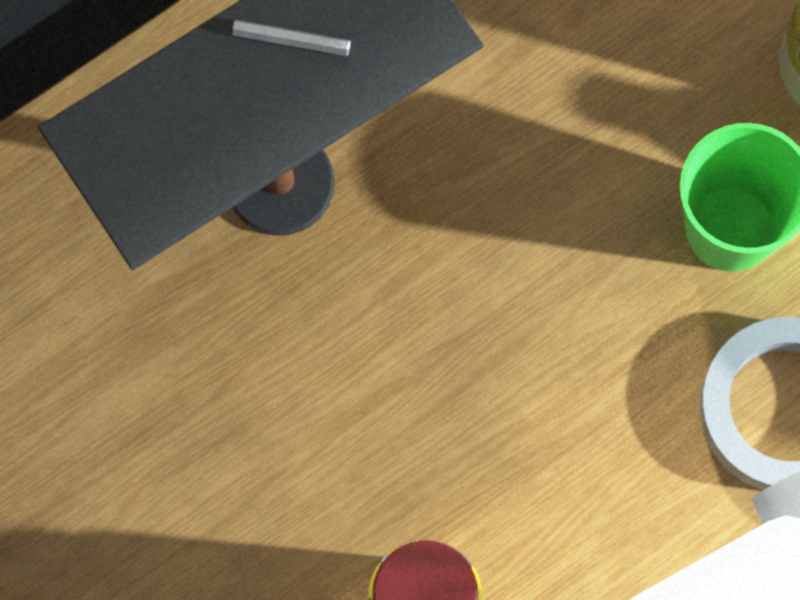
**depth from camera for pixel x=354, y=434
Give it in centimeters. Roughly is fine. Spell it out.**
One hundred sixty-seven centimetres.

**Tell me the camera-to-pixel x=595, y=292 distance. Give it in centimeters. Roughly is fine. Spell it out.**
One hundred sixty-nine centimetres.

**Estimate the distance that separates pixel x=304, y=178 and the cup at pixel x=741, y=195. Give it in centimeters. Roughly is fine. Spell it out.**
Twenty-eight centimetres.

